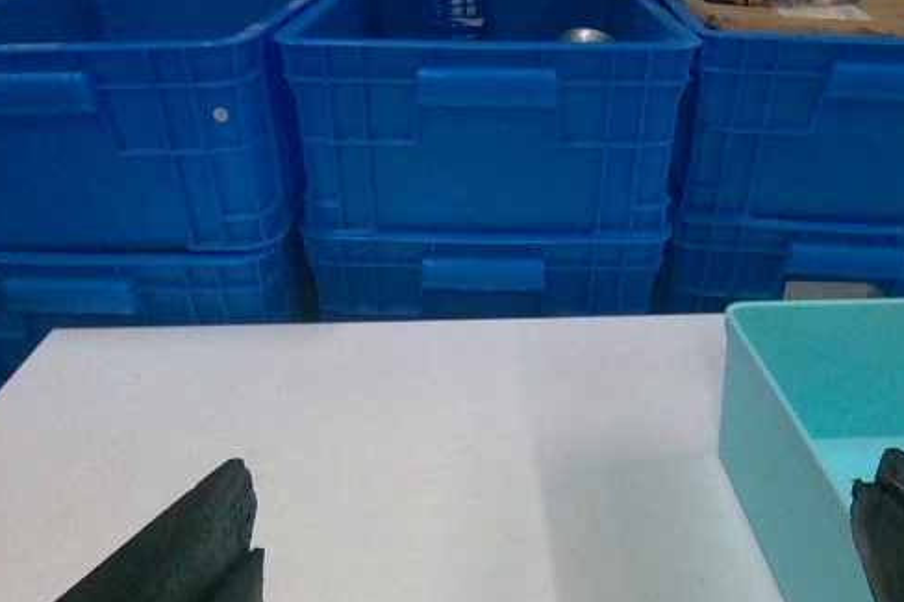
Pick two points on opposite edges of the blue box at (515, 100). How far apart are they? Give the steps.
True span ≈ 28.9 cm
Edges: (297, 100), (677, 100)
Span in pixels = 677 - 297 = 380 px
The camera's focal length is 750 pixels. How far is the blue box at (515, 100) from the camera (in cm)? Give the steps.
Distance = focal length * true span / span in pixels = 750 * 28.9 / 380 = 57.0 cm
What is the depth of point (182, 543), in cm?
8.1
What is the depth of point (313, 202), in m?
0.613
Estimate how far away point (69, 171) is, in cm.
55.0
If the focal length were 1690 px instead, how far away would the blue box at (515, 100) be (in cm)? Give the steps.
Distance = focal length * true span / span in pixels = 1690 * 28.9 / 380 = 128.5 cm
